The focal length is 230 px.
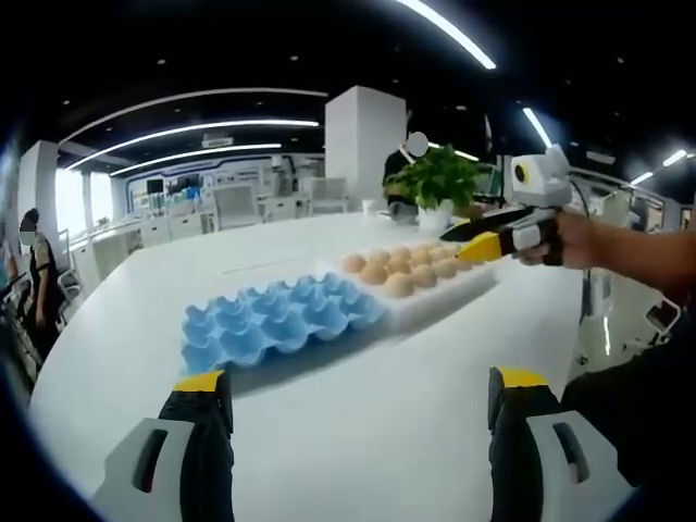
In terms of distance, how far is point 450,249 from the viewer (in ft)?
1.42

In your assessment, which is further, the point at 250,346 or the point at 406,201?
the point at 406,201

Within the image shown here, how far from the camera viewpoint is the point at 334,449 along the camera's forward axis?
131 millimetres

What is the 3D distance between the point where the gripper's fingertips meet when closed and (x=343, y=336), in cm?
14.9

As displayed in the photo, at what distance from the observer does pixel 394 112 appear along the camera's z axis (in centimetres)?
319.7

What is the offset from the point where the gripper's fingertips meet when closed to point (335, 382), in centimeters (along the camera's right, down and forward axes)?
(-1.7, 6.1, 7.6)

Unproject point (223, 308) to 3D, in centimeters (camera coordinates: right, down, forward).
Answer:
(-17.9, 5.8, 27.3)

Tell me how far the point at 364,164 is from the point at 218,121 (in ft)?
11.20

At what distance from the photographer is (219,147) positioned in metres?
5.01

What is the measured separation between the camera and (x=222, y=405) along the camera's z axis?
7.5 cm

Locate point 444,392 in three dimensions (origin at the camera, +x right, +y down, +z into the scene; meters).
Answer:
(0.083, 0.118, 0.180)

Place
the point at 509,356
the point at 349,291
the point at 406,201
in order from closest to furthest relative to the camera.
the point at 509,356, the point at 349,291, the point at 406,201

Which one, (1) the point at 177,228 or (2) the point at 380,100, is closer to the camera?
(1) the point at 177,228

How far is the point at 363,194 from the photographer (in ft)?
11.01

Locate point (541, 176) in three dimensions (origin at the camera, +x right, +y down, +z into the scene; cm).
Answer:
(21.1, -10.1, 18.4)

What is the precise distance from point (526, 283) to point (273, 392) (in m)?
0.50

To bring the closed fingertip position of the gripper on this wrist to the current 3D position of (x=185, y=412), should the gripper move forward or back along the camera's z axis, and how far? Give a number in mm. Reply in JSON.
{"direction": "back", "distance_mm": 68}

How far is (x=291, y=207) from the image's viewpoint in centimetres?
269.7

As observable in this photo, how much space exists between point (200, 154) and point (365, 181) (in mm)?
5241

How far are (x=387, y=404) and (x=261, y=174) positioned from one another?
7074 mm

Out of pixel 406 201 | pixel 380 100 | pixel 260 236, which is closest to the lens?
pixel 260 236

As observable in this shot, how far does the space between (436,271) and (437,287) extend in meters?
0.03

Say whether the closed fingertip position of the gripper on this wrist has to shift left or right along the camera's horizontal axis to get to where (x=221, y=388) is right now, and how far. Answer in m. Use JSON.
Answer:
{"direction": "left", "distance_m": 0.060}

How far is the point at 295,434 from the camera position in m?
0.14

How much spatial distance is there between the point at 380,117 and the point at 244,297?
374.4 centimetres

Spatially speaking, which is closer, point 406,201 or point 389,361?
point 389,361

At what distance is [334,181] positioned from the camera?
10.251 feet
